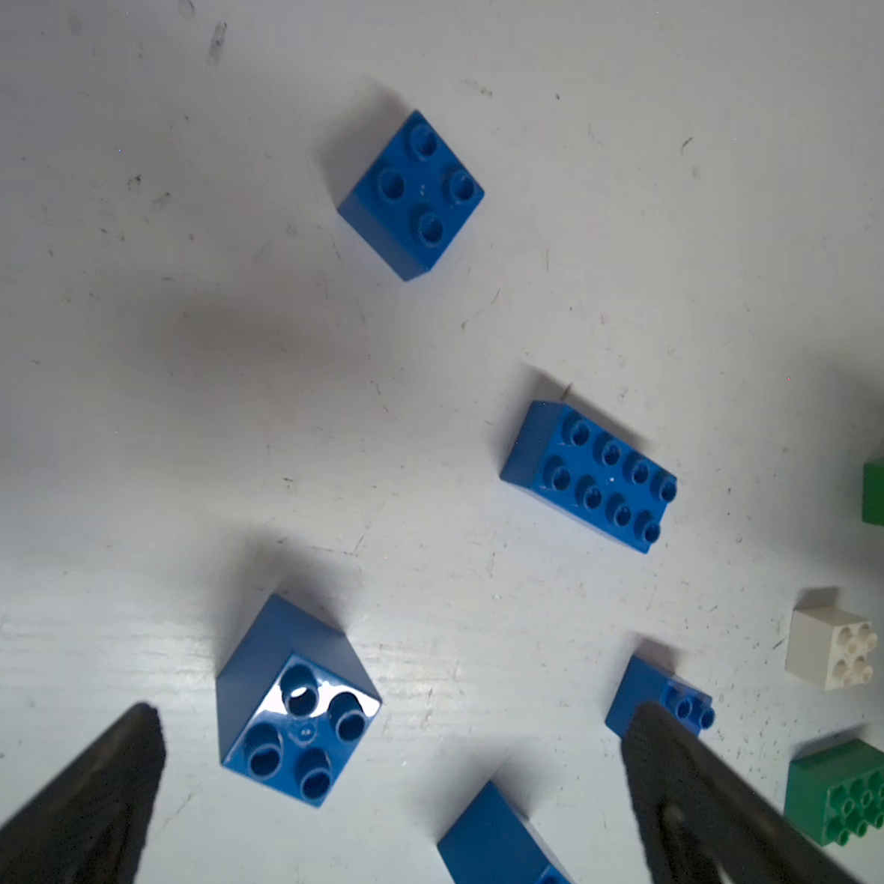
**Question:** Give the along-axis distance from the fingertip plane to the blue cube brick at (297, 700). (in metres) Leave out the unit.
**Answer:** 0.027

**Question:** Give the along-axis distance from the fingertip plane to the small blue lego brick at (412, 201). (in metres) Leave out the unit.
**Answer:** 0.101

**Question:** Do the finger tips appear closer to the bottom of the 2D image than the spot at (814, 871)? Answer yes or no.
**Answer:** No.

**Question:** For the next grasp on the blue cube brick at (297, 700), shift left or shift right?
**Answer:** left

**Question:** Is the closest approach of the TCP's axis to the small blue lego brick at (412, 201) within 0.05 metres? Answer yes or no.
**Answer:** No.

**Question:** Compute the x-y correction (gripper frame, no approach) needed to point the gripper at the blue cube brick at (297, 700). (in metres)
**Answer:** left by 0.025, down by 0.029

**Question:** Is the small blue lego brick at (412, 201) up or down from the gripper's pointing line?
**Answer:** up

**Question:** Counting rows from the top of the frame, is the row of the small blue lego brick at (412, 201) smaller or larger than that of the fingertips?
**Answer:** Smaller.

